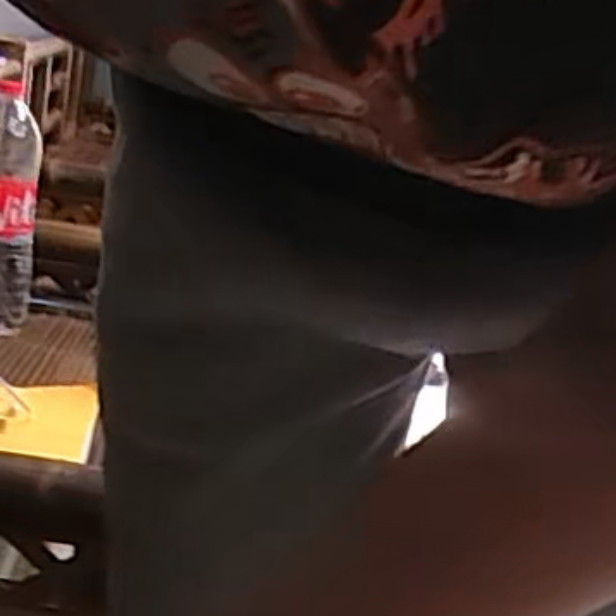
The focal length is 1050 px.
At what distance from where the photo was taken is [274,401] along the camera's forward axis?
0.516 m

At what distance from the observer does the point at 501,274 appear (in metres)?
0.477

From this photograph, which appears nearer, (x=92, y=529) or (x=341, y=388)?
(x=341, y=388)

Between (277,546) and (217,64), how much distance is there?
287 millimetres

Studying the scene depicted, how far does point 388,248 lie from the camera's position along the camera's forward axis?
0.498 m

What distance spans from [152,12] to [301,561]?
0.308 metres

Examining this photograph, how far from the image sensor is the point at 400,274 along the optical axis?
49.1cm

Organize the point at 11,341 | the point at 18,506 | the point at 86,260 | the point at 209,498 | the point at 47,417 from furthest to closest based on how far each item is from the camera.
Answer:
the point at 86,260, the point at 11,341, the point at 47,417, the point at 18,506, the point at 209,498

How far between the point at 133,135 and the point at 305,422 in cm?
16.4

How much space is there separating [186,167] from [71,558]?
497 millimetres

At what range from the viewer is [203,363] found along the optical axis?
505 mm

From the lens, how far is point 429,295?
48.5 centimetres

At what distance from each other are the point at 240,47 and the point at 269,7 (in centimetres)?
1.9

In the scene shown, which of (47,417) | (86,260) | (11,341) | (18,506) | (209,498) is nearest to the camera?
(209,498)

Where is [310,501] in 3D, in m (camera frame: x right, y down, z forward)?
(0.001, 0.095, 0.512)

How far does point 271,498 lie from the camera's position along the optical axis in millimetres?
506

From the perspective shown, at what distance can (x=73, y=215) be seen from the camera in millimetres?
2073

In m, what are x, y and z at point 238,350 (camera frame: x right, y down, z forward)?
(-0.034, 0.021, 0.512)

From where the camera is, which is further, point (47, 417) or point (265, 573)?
point (47, 417)

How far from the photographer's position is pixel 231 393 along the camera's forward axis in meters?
0.509

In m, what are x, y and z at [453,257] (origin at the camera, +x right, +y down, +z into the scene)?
(0.064, -0.022, 0.489)

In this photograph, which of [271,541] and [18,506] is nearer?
[271,541]

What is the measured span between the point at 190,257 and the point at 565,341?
0.205 m
